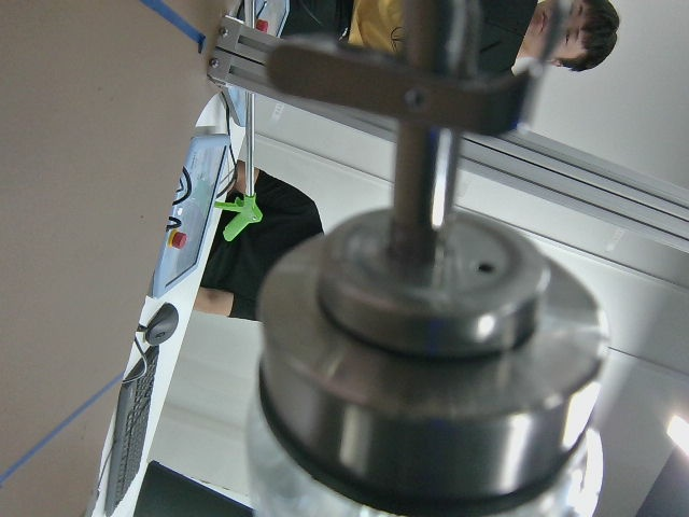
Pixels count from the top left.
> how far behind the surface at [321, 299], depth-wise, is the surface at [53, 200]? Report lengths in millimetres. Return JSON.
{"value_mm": 193}
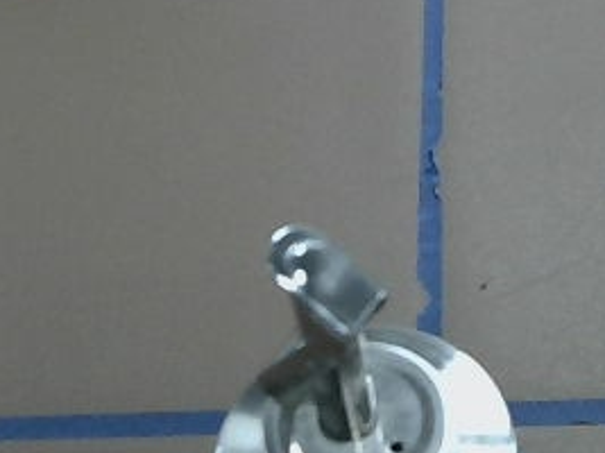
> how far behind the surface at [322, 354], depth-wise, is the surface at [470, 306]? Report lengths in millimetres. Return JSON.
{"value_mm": 244}
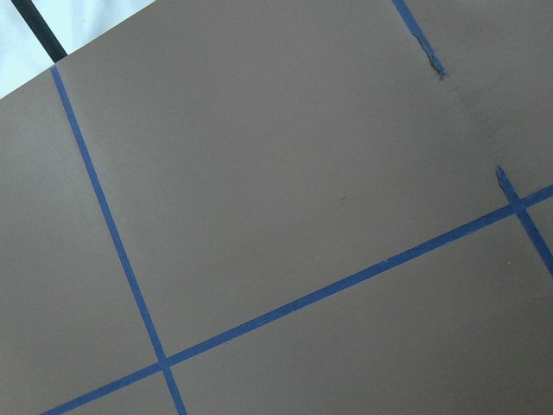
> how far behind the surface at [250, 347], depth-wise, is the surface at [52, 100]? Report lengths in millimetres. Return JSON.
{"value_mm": 82}
